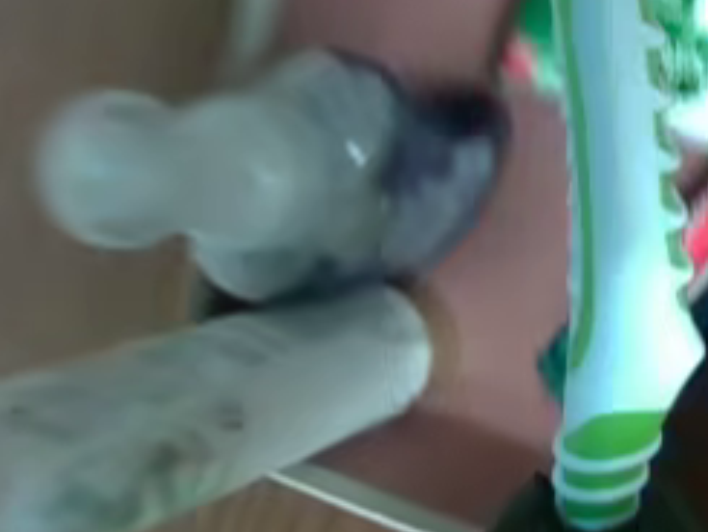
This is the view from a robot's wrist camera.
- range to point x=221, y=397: 24 centimetres
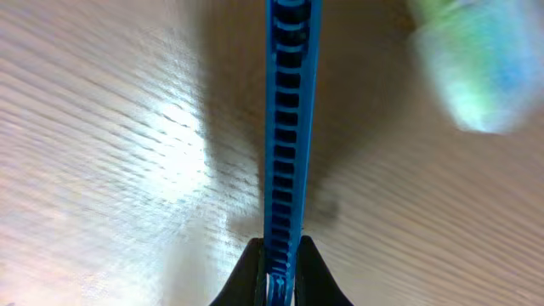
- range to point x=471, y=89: 8 centimetres
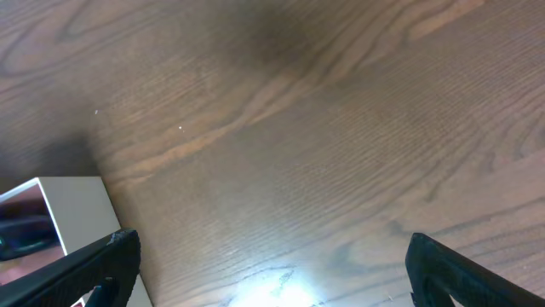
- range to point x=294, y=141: 35 centimetres
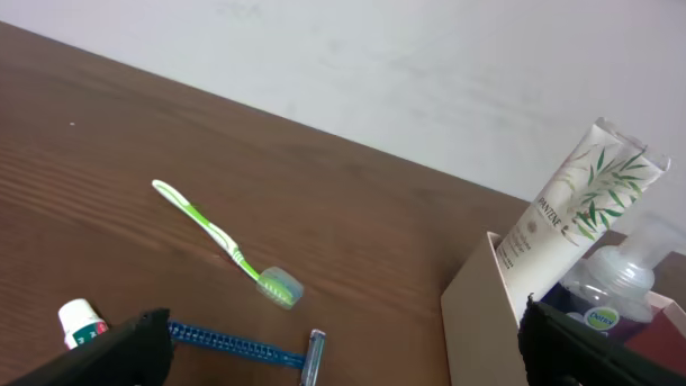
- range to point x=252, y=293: 30 centimetres
